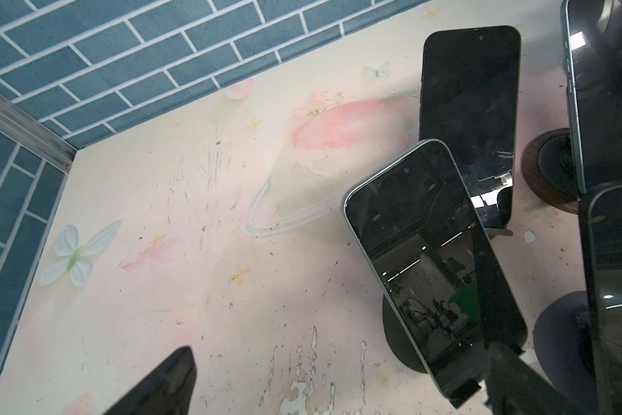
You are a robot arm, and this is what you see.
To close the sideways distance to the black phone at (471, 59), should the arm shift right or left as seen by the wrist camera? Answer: right
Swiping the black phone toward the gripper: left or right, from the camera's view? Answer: left
